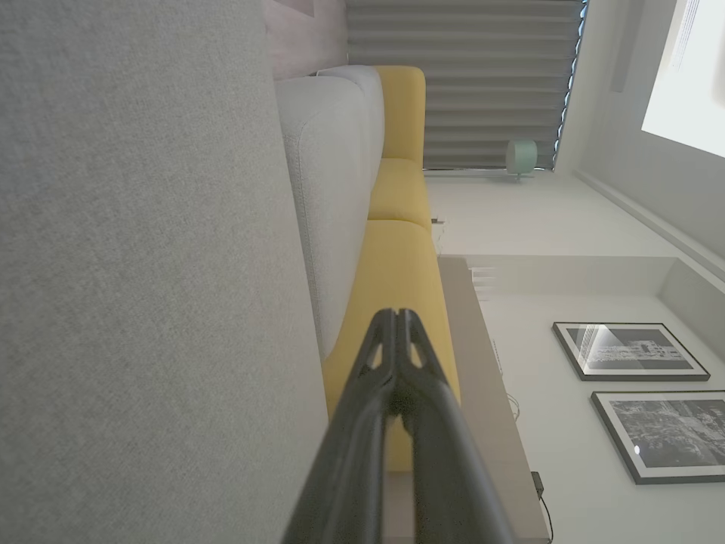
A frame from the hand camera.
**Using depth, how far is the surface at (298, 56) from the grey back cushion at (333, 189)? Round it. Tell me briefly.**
Looks like 1.4 m.

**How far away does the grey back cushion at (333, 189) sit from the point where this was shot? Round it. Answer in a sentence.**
It's about 0.8 m away.

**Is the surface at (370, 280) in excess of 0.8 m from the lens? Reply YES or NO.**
YES

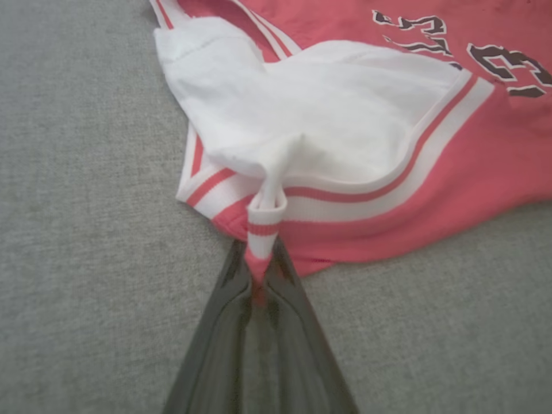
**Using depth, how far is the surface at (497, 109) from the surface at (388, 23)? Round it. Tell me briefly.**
Looks like 0.1 m.

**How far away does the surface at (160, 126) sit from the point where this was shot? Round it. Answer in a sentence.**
It's about 0.1 m away.

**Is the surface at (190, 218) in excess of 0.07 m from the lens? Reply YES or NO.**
YES

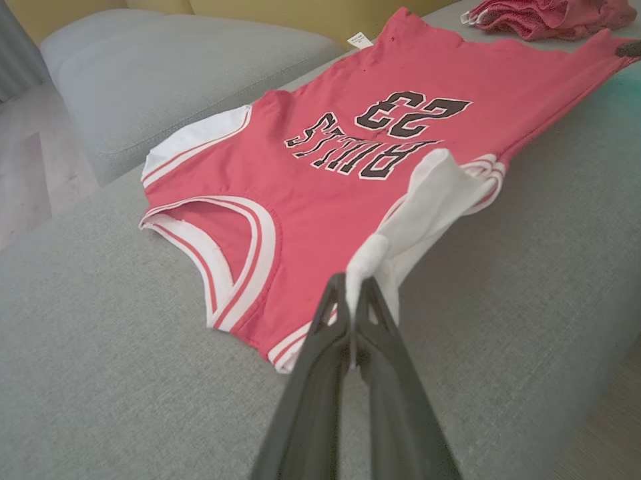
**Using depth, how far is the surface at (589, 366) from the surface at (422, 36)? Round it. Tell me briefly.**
Looks like 0.4 m.

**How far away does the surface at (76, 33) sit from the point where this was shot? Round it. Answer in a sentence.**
It's about 1.6 m away.

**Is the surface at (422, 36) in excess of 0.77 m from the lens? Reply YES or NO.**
NO

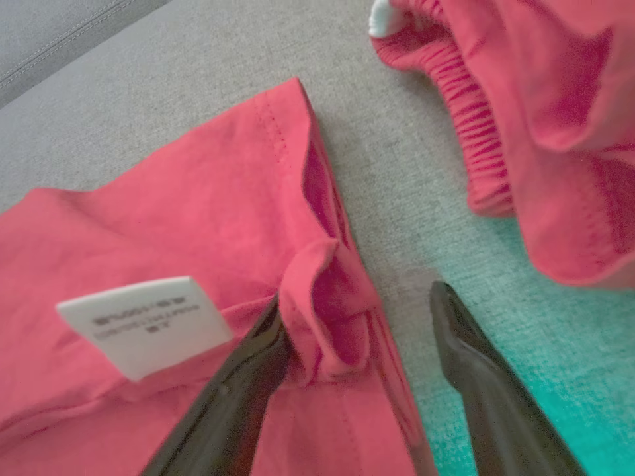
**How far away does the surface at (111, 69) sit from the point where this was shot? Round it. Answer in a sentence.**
It's about 0.2 m away.

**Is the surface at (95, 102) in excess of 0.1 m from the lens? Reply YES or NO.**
YES

